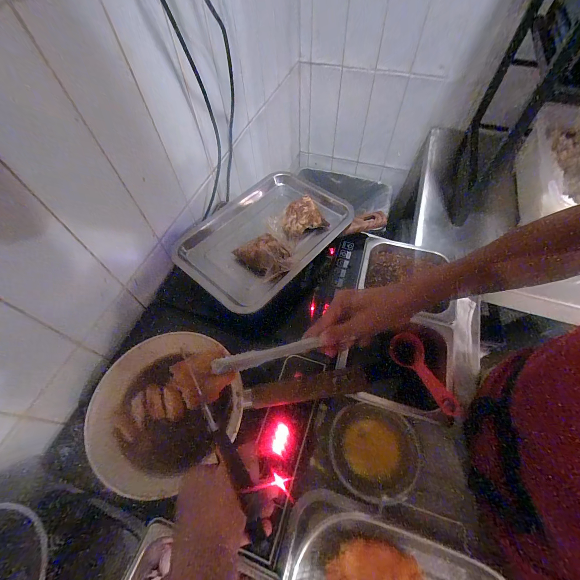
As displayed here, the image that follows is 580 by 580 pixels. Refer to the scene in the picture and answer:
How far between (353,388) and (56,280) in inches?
17.16

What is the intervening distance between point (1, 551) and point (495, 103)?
4.003 feet

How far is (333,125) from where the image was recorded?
1.041 m

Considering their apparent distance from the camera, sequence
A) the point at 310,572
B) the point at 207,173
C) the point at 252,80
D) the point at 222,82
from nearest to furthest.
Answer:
1. the point at 310,572
2. the point at 222,82
3. the point at 207,173
4. the point at 252,80

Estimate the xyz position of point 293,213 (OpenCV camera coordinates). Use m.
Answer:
(0.006, -0.140, 0.514)

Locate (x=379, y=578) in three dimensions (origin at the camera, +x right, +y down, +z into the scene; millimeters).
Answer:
(106, 340, 332)

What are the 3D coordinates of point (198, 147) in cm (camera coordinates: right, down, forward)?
(-18.1, -28.2, 55.6)

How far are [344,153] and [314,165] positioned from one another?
123 millimetres

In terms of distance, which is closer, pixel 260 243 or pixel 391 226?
pixel 260 243

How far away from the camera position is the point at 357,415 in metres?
0.452

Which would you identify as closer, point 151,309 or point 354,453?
point 354,453

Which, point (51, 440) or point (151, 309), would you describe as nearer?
point (51, 440)

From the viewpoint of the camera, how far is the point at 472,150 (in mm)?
764

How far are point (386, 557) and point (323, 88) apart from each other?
1153mm

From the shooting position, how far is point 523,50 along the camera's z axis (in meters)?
0.636

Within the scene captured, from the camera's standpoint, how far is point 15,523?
33.1 centimetres

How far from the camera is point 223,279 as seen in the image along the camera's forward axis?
1.571 feet

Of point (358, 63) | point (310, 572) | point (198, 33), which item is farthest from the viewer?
point (358, 63)

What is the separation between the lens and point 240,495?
0.365 m

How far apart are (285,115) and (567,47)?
2.325 ft

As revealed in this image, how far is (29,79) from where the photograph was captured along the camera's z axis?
11.30 inches

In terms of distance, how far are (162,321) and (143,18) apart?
1.431 feet

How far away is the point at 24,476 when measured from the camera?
35.8cm
